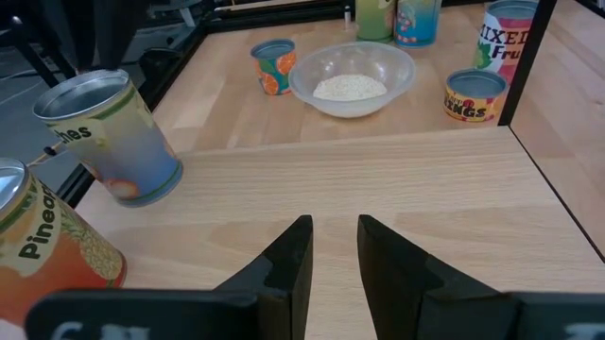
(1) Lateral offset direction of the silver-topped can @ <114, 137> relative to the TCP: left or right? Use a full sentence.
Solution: The silver-topped can @ <114, 137> lies to the gripper's left.
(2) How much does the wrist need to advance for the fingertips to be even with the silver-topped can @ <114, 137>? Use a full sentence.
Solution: The approach depth from the fingertips to the silver-topped can @ <114, 137> is about 4.4 inches.
